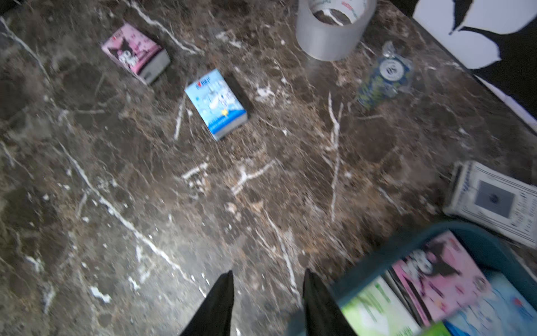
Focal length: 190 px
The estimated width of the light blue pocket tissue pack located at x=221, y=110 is 5.1 cm.
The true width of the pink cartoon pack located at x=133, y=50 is 5.2 cm.
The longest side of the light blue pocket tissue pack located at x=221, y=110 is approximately 7.7 cm.
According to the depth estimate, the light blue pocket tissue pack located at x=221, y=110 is 24.6 cm from the camera.
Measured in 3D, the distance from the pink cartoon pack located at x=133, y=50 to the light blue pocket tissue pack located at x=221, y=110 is 15.4 cm.
